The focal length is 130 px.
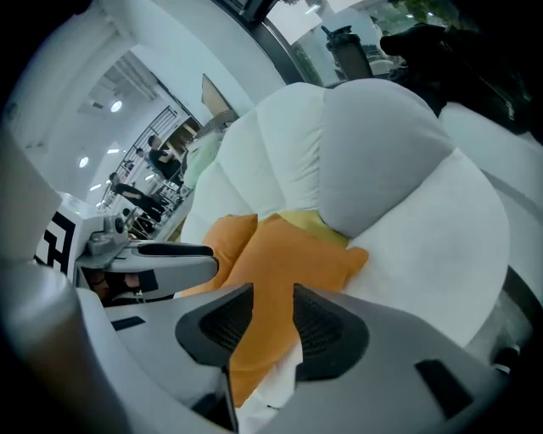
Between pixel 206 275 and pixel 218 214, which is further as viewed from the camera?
pixel 218 214

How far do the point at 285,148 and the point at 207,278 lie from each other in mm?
345

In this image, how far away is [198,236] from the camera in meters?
0.495

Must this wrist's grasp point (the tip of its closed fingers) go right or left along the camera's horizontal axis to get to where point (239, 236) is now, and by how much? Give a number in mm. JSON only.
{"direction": "left", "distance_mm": 77}

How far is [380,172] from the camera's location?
0.158 metres

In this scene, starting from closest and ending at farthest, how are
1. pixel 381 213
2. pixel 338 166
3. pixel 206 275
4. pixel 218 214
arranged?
pixel 206 275 < pixel 381 213 < pixel 338 166 < pixel 218 214

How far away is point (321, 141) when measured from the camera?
24.9 centimetres

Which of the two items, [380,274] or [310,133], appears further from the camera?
[310,133]

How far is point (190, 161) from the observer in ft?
2.274

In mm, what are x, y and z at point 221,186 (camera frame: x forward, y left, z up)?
(491, 207, 144)

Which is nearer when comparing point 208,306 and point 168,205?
point 208,306

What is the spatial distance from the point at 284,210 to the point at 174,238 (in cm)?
167.3

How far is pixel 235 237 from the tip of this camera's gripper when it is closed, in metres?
0.237

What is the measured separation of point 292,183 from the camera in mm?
368

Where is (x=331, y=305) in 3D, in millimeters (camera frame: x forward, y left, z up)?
(66, -37, -52)

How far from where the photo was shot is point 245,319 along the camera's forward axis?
9.7 centimetres

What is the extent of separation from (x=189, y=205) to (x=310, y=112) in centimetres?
174.0

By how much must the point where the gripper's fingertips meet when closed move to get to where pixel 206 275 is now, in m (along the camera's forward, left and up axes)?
(0.004, 0.056, 0.000)

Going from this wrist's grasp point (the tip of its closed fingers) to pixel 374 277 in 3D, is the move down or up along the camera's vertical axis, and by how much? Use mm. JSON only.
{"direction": "down", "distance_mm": 26}

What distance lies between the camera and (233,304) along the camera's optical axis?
78 millimetres

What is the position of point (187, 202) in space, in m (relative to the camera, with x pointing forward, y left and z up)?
(1.626, 1.211, 0.276)

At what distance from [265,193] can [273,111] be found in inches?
10.36

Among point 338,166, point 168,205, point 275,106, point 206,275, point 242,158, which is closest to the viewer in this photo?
point 206,275

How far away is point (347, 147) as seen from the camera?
0.641 feet

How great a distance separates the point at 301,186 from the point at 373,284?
0.288 metres

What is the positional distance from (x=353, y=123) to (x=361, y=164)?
0.252ft

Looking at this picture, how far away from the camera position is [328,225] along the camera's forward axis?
29.9cm
